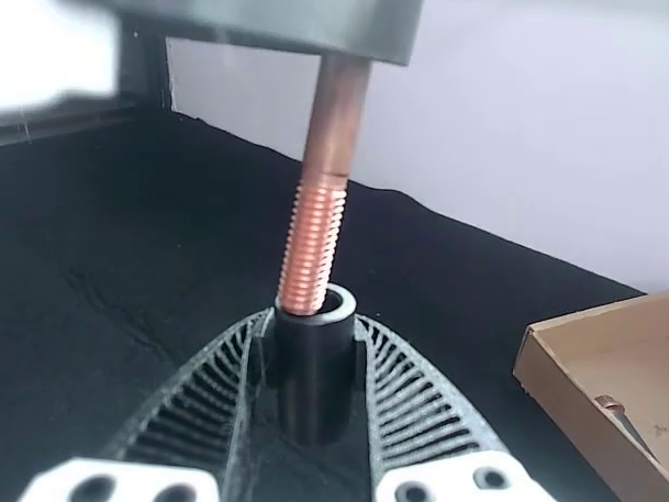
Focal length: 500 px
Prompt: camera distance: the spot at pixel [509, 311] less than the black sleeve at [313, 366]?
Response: Nope.

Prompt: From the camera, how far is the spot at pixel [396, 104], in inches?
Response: Approximately 19.5 inches.

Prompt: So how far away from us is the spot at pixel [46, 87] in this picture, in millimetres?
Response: Approximately 631 millimetres.

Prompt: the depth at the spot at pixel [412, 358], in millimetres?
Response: Approximately 110 millimetres.

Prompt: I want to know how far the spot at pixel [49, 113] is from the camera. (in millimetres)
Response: Approximately 642 millimetres.

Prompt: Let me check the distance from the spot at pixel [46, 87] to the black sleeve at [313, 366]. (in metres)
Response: Approximately 0.671 metres.

